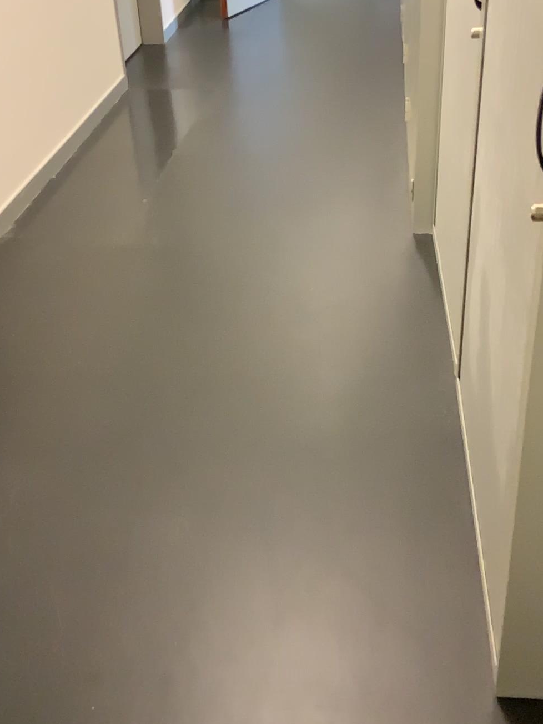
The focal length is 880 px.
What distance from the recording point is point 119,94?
16.1ft

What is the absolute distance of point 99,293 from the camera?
9.99ft

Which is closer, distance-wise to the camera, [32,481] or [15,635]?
[15,635]

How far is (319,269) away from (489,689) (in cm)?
174

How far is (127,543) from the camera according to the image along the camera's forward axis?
6.69ft

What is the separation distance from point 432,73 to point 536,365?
6.29 feet

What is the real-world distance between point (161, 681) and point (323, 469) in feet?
2.29

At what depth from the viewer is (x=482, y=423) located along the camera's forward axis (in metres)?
1.97

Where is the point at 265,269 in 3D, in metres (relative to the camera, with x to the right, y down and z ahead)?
(-0.02, -0.33, 3.14)

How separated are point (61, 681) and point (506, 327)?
107cm

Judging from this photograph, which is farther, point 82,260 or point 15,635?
point 82,260

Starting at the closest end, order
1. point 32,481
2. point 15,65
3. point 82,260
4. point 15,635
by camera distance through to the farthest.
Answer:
point 15,635, point 32,481, point 82,260, point 15,65

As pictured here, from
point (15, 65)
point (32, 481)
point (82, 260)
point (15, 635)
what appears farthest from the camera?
point (15, 65)

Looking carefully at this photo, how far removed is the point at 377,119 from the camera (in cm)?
451

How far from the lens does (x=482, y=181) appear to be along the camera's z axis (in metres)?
1.95

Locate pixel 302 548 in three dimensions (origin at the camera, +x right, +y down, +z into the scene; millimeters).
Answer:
(71, 418, 2007)

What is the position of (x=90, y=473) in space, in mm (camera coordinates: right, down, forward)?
(-457, 280, 2248)

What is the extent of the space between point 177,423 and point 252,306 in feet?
2.13

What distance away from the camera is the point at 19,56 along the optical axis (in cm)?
360

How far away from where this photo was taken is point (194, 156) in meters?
4.11

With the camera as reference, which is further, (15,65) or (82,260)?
(15,65)

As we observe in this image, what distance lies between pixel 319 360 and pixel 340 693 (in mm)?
1132

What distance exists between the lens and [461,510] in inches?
81.5
